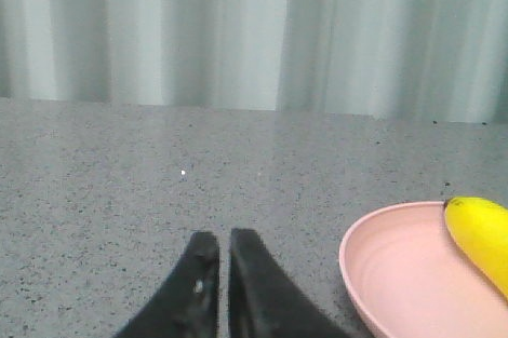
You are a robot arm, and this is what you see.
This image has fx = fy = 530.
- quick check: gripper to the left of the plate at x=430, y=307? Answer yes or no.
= Yes
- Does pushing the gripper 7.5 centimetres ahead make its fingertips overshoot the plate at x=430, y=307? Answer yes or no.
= No
